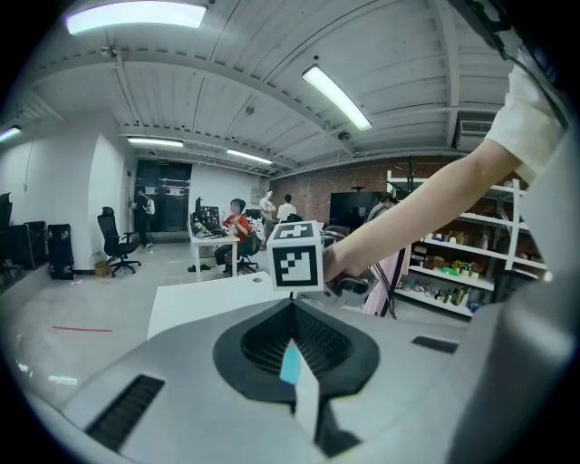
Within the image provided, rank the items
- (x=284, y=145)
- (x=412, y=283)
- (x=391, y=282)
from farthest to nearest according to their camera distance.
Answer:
(x=284, y=145) > (x=412, y=283) > (x=391, y=282)

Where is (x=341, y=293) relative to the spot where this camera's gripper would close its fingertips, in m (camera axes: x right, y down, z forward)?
(0.057, 0.024, 0.048)

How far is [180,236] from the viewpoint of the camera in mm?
3843

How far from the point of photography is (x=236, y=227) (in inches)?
83.51

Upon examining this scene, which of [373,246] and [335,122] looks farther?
[335,122]

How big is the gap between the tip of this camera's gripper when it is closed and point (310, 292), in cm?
5.0

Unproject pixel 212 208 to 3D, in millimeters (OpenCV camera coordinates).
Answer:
(-992, -298, 1618)

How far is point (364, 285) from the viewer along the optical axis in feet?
0.515

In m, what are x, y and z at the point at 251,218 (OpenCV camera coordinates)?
(-0.734, -0.253, 2.589)

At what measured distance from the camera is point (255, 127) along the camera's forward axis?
2475mm

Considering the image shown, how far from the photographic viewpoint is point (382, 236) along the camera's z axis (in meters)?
0.135

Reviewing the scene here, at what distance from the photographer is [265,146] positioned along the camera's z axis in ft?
10.812

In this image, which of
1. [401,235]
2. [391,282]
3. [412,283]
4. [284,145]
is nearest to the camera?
[401,235]

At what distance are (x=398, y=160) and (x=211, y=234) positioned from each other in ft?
12.266

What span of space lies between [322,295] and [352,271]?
50 millimetres

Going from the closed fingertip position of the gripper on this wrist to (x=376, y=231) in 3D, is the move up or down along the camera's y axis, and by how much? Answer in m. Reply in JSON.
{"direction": "up", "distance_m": 0.054}

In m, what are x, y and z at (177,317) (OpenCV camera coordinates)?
(-0.405, 0.311, 0.362)

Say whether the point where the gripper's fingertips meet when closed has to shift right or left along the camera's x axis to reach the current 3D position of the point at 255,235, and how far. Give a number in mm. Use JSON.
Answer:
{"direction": "left", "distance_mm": 606}

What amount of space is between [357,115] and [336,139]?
98.8 cm

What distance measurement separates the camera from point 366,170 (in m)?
2.774

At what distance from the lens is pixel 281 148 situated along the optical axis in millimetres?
3385

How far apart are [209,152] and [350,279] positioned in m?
4.558

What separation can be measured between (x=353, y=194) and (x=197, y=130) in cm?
387.9

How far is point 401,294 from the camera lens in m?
1.906

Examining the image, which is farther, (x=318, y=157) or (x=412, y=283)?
(x=318, y=157)

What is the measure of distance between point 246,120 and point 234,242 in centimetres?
244.0

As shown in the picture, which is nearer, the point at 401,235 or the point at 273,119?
the point at 401,235
